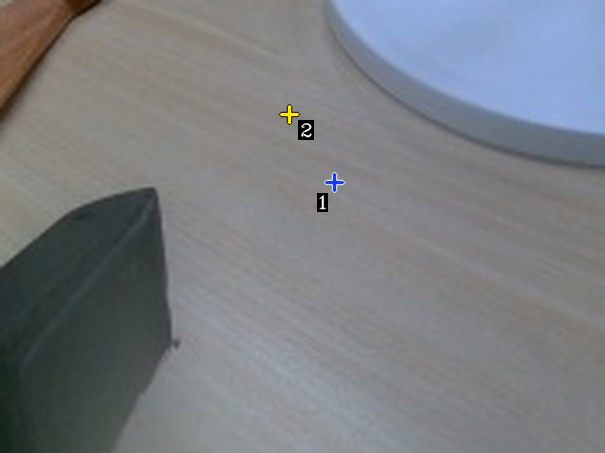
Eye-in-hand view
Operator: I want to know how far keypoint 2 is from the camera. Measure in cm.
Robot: ~22 centimeters.
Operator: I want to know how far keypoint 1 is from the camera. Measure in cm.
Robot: ~20 centimeters.
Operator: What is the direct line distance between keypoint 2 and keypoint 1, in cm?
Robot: ~3 centimeters.
